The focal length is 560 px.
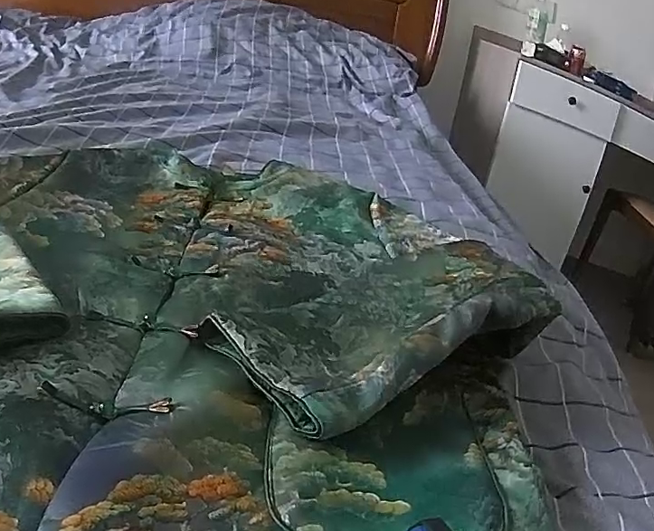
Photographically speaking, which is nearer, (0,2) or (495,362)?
(495,362)

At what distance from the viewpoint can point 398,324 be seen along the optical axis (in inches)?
16.78

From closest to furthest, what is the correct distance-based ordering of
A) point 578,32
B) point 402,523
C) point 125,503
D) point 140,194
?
point 125,503 → point 402,523 → point 140,194 → point 578,32

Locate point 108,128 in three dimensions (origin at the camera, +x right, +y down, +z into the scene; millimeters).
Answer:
(-333, -228, 819)

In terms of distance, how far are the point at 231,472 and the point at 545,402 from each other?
0.973ft

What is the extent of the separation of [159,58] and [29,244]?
1.158 meters

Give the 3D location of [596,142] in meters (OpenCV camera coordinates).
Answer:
(0.963, -0.448, 1.758)

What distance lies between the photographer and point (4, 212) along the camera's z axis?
0.490 m

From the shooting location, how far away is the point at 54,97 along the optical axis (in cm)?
100.8

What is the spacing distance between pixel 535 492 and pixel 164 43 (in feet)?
4.974

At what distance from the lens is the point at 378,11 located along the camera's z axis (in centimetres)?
186.0

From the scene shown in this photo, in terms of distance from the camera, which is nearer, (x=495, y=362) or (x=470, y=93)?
(x=495, y=362)

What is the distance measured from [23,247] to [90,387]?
0.666 ft

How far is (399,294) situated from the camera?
467 mm

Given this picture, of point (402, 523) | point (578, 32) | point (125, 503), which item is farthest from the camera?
point (578, 32)

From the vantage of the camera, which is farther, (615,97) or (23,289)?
(615,97)

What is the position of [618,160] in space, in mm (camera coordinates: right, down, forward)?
(1164, -438, 1949)

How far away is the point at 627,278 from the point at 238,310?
2.467 meters

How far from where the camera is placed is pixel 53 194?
548mm

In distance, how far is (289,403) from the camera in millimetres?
326

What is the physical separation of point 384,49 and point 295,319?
144.3 centimetres

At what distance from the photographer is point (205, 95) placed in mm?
1180

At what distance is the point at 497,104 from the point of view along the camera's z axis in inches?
70.57
